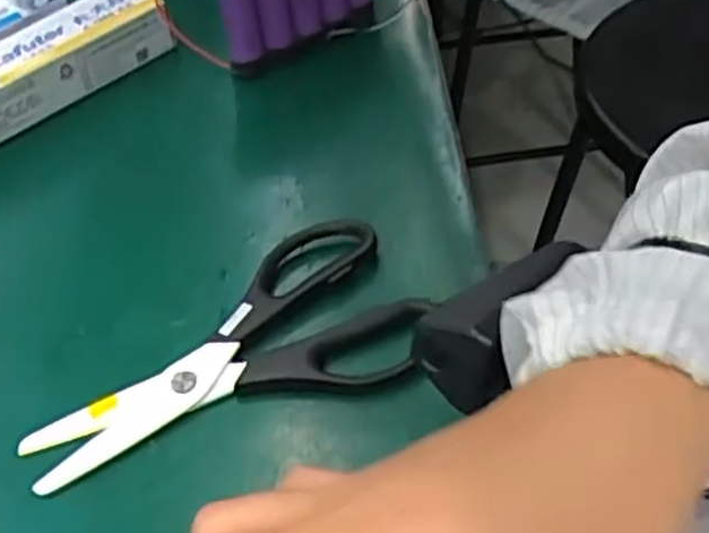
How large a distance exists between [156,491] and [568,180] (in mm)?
791

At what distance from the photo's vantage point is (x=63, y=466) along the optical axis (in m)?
0.36

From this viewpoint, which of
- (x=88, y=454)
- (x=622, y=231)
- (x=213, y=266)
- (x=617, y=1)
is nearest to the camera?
(x=622, y=231)

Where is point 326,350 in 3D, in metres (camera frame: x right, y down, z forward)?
(-0.013, 0.038, 0.385)

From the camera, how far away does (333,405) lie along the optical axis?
37.2 centimetres

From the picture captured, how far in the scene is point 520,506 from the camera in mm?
174

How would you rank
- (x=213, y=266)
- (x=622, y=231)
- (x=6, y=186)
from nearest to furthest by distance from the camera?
(x=622, y=231), (x=213, y=266), (x=6, y=186)

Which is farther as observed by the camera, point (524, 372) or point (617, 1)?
point (617, 1)

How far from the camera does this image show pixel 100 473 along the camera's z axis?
1.177 ft

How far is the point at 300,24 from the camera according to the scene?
539 mm

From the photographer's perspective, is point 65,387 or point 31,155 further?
point 31,155

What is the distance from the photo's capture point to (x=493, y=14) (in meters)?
1.51

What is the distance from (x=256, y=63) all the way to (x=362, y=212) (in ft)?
0.47

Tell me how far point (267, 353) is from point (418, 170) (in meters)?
0.15

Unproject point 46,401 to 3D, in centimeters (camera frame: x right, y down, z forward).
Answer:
(-13.8, 6.0, 38.1)

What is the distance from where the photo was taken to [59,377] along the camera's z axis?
38.9 centimetres

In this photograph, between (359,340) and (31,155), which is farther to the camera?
(31,155)

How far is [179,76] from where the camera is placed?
0.54m

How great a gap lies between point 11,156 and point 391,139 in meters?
0.22

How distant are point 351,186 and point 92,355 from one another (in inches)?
6.39

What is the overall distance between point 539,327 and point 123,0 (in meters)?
0.40

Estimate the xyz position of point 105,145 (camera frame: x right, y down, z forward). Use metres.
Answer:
(-0.153, -0.074, 0.530)

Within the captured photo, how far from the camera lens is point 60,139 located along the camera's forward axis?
521 mm
